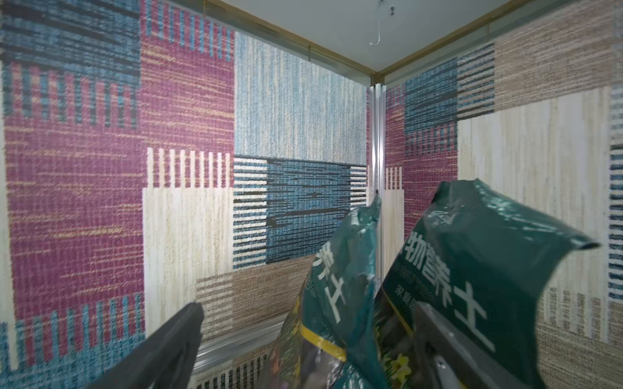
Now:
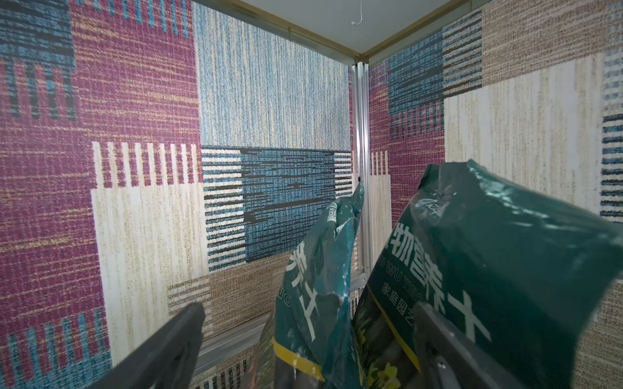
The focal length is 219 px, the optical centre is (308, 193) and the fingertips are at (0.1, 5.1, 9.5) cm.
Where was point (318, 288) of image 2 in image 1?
[344, 277]
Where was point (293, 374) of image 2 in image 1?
[317, 355]
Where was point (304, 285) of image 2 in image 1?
[331, 277]
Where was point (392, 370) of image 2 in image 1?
[404, 359]
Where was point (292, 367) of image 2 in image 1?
[317, 348]
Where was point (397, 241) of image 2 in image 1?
[411, 248]
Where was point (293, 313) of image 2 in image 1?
[319, 302]
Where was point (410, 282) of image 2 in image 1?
[421, 283]
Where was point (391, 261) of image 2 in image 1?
[405, 265]
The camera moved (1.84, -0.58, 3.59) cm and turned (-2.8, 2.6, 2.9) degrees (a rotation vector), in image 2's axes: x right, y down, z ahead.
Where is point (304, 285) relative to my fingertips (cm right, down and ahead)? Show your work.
Match in image 1: (331, 277)
Lens distortion: small
Corrected for the turn = (331, 277) rotated by (2.8, -2.6, -2.9) degrees = (325, 264)
Disparity in x = 325 - 304 = 21 px
Pixels from centre = 325 - 308 = 17 px
Depth = (focal length * move right - pixels from centre * move ahead) / disparity = (219 * 1.84 - 17 * 3.59) / 21 = (402.96 - 61.03) / 21 = 341.93 / 21 = 16.3 cm
Right of the camera ~ -0.2 cm
Down from the camera ~ 6.4 cm
From the fingertips = (right, down, depth) - fingertips = (-0.2, 6.4, 16.3) - (0.1, 5.1, 9.5) = (-0.3, 1.3, 6.8) cm
Is that point where the fingertips would close? no
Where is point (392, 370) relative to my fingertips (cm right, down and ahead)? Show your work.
Match in image 1: (404, 359)
Lens distortion: small
Corrected for the turn = (404, 359) rotated by (2.8, -2.6, -2.9) degrees = (397, 335)
Disparity in y = 335 - 370 = -35 px
Pixels from centre = 335 - 193 = 142 px
Depth = (focal length * move down - pixels from centre * move ahead) / disparity = (219 * (-0.58) - 142 * 3.59) / (-35) = (-127.02 - 509.78) / (-35) = -636.8 / (-35) = 18.2 cm
Right of the camera ~ 7.0 cm
Down from the camera ~ 13.8 cm
From the fingertips = (right, down, depth) - fingertips = (7.0, 13.8, 18.2) - (0.1, 5.1, 9.5) = (6.9, 8.7, 8.7) cm
Is that point where the fingertips would close? no
